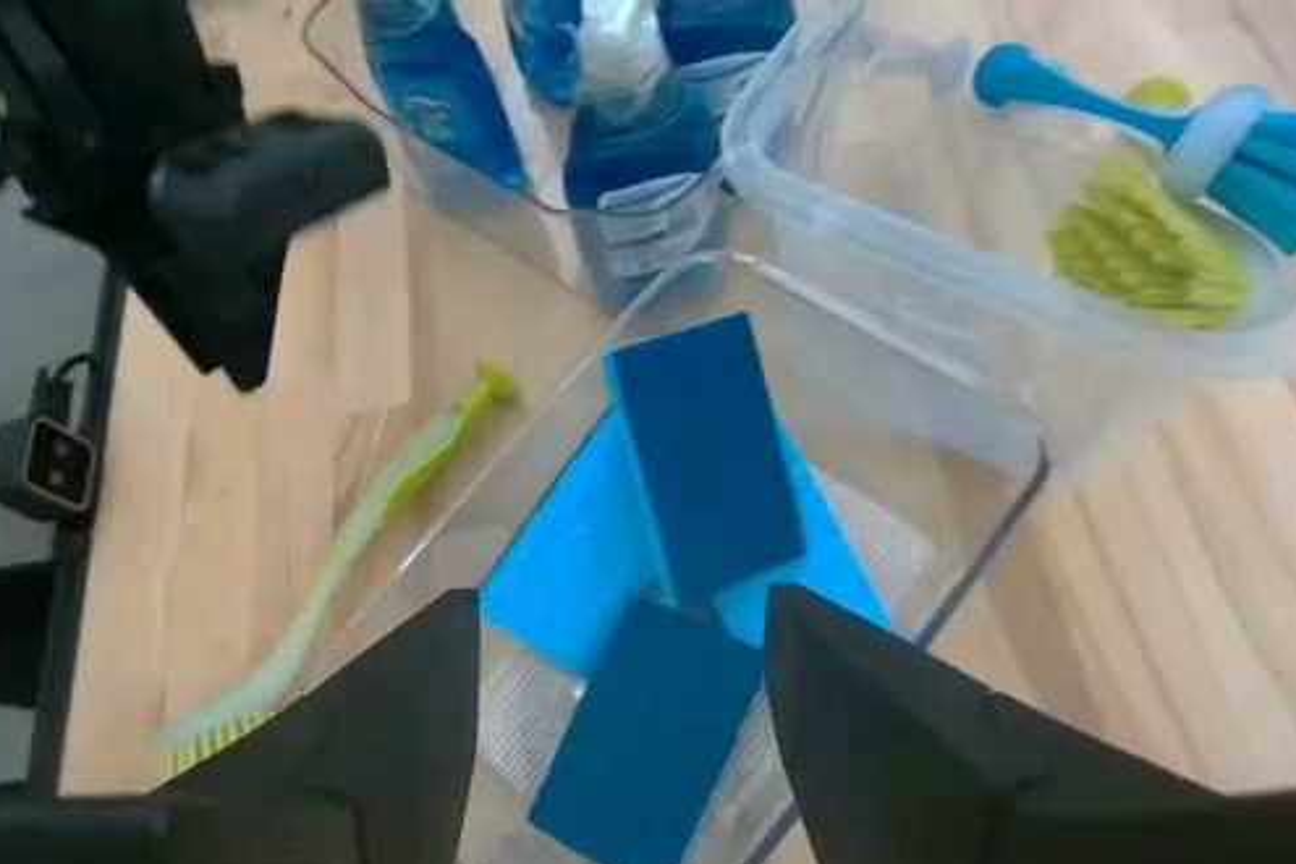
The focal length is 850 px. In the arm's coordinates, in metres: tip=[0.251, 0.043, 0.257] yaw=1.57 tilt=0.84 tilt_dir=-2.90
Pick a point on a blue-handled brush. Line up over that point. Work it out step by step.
Blue-handled brush: pixel (1278, 161)
Where the gripper would land: (742, 801)
Gap right in the image: about 0.166 m
Gap up in the image: about 0.146 m
Image right, in the arm's axes = (cos(yaw), sin(yaw)) = (cos(1.57), sin(1.57)) = (0.001, 1.000)
Image up, in the arm's axes = (-sin(yaw), cos(yaw)) = (-1.000, 0.001)
Move = gap right * image right + gap up * image up = 0.166 * (0.001, 1.000) + 0.146 * (-1.000, 0.001) = (-0.146, 0.166) m
New position = tip + move = (0.251, 0.043) + (-0.146, 0.166) = (0.105, 0.209) m
Distance to move = sqrt((-0.146)^2 + 0.166^2) = 0.221 m
Lined up before the move (within 0.02 m)? 0.221 >= 0.02, so no
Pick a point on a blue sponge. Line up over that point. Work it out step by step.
Blue sponge: pixel (674, 682)
Where the gripper would land: (742, 801)
Gap right in the image: about -0.022 m
Gap up in the image: about 0.044 m
Image right, in the arm's axes = (cos(yaw), sin(yaw)) = (cos(1.57), sin(1.57)) = (0.001, 1.000)
Image up, in the arm's axes = (-sin(yaw), cos(yaw)) = (-1.000, 0.001)
Move = gap right * image right + gap up * image up = -0.022 * (0.001, 1.000) + 0.044 * (-1.000, 0.001) = (-0.044, -0.022) m
New position = tip + move = (0.251, 0.043) + (-0.044, -0.022) = (0.207, 0.021) m
Distance to move = sqrt((-0.044)^2 + (-0.022)^2) = 0.049 m
Lined up before the move (within 0.02 m)? 0.049 >= 0.02, so no
